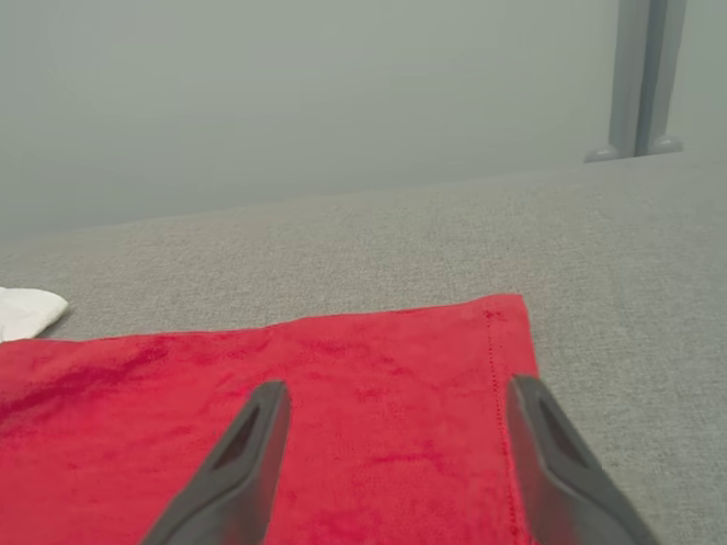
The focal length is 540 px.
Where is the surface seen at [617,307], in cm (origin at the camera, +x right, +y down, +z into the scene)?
(11.4, 1.6, 23.8)

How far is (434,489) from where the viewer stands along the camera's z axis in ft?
0.571

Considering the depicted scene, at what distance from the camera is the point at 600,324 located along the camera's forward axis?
9.09 inches

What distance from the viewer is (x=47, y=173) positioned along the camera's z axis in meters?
0.784

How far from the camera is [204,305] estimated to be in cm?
30.1

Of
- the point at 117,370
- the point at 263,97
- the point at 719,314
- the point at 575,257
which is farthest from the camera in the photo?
the point at 263,97

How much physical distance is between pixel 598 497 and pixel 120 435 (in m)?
0.208

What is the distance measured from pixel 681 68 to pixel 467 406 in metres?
0.569

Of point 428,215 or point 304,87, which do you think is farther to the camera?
point 304,87

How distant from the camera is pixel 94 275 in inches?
14.26

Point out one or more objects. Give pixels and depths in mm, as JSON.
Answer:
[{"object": "red garment", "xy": [348, 401], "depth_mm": 215}]

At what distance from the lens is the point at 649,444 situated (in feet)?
0.582

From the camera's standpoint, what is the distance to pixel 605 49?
598 mm

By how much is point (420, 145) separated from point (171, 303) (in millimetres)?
451

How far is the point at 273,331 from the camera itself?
254 millimetres

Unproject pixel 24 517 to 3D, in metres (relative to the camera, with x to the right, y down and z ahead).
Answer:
(-0.130, 0.094, 0.201)

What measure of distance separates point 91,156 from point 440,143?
18.09 inches

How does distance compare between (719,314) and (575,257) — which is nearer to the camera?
(719,314)
